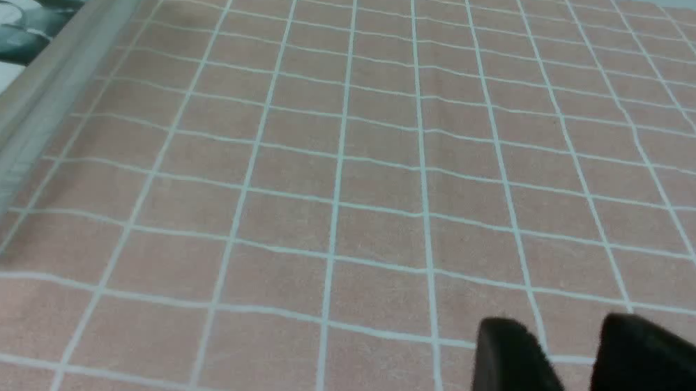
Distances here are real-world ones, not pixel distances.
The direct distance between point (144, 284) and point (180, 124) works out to 5.5 inches.
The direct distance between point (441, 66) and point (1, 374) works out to 15.4 inches.
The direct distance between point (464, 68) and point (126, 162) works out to 11.4 inches.
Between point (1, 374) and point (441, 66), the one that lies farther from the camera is point (441, 66).
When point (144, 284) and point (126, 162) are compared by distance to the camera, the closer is point (144, 284).
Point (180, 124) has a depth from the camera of 16.1 inches.
